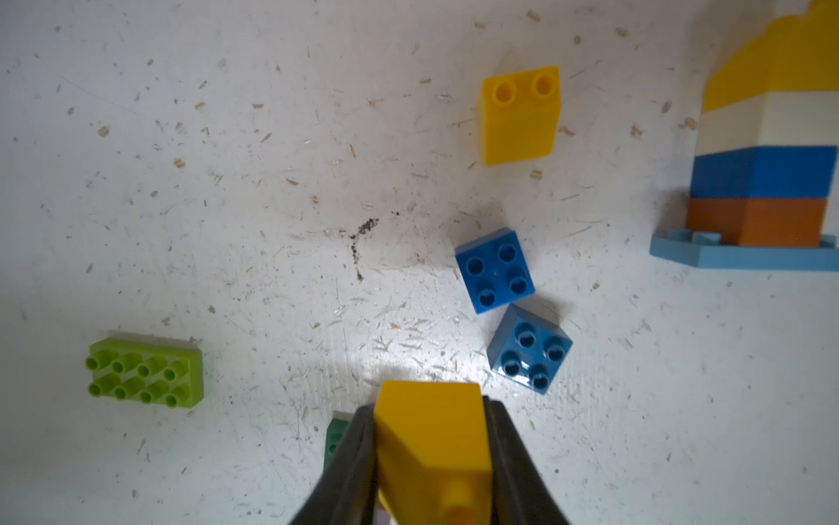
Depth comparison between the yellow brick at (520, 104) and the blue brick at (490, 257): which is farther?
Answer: The blue brick
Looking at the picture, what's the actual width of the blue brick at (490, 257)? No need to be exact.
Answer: 3 cm
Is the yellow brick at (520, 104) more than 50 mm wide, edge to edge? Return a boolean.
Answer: False
